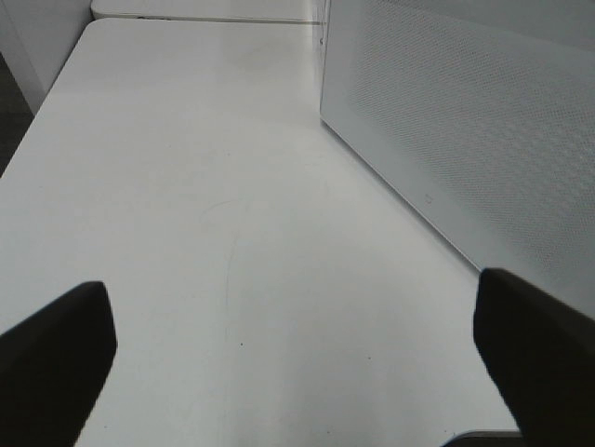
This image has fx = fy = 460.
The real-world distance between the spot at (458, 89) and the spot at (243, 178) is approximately 23.9 centimetres.
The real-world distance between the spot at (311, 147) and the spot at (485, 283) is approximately 42.3 centimetres.
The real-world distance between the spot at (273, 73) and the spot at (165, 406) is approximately 44.0 centimetres.
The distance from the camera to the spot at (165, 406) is 34.1 centimetres.
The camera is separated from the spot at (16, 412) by 8.2 centimetres.
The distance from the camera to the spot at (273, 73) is 62.8 centimetres.
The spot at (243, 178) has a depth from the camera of 49.7 centimetres.
